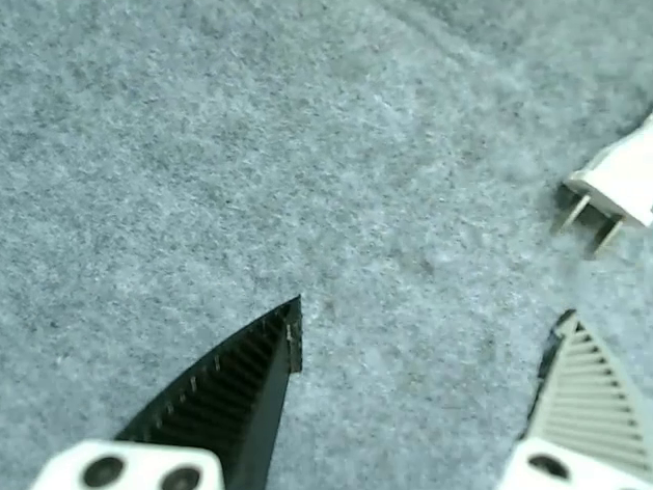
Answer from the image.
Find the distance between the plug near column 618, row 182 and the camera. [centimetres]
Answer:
13.0 cm.
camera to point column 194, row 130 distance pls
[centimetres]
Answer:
Roughly 14.4 cm.
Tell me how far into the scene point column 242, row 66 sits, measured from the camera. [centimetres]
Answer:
Looks like 14.2 cm.
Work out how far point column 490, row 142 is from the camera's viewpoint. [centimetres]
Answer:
It's roughly 13.7 cm from the lens.
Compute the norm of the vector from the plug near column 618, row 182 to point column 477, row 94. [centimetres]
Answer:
The distance is about 4.6 cm.
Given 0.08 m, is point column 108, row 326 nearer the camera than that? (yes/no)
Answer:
no
